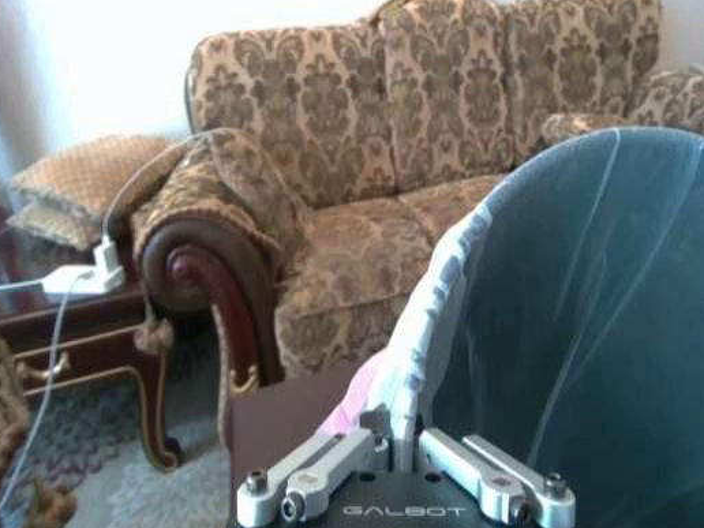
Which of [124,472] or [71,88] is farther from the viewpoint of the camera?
[71,88]

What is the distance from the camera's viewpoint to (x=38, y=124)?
1836 millimetres

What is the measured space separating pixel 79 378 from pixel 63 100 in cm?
98.3

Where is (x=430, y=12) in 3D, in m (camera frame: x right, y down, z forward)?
(0.319, -0.767, 1.808)

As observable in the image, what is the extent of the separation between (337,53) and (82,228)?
39.95 inches

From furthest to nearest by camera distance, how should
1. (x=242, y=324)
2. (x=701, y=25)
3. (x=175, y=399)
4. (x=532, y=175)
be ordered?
(x=701, y=25) → (x=175, y=399) → (x=242, y=324) → (x=532, y=175)

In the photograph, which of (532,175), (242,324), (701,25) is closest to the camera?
(532,175)

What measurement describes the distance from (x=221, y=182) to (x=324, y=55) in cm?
63.6

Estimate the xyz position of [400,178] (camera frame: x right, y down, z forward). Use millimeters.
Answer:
(199, -267, 1835)

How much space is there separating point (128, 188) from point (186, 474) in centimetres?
71.1

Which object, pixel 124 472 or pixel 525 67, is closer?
pixel 124 472

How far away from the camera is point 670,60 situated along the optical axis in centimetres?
236.0

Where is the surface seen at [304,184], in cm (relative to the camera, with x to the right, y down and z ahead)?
(-18.5, -23.3, 175.3)

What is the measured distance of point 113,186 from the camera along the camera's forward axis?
146.7cm

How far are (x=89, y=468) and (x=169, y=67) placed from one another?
1199 millimetres

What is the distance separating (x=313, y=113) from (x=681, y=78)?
5.135ft

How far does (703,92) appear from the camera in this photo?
171.8cm

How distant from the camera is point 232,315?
1.25m

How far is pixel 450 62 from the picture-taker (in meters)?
1.82

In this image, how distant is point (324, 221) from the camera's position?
1.64m

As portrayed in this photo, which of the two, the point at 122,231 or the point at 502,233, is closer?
the point at 502,233

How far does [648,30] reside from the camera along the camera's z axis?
194.2 centimetres

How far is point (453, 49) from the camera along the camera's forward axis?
181.9 centimetres
